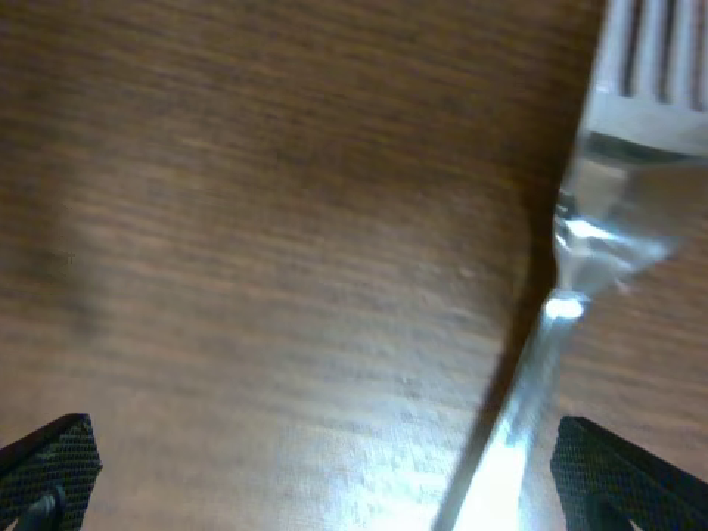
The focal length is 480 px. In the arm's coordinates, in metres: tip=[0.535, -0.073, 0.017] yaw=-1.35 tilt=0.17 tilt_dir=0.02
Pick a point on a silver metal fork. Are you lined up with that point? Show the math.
Silver metal fork: at (654, 123)
Where the gripper would land: (316, 383)
Gap right in the image ≈ 0.060 m
Gap up in the image ≈ 0.060 m
Image right, in the arm's axes = (cos(yaw), sin(yaw)) = (cos(-1.35), sin(-1.35)) = (0.219, -0.976)
Image up, in the arm's axes = (-sin(yaw), cos(yaw)) = (0.976, 0.219)
Move = gap right * image right + gap up * image up = 0.060 * (0.219, -0.976) + 0.060 * (0.976, 0.219) = (0.072, -0.045) m
Goal = tip + move = (0.535, -0.073) + (0.072, -0.045) = (0.607, -0.118) m
Distance to move = sqrt(0.072^2 + (-0.045)^2) = 0.085 m
Lined up (within 0.02 m)? 0.085 >= 0.02, so no
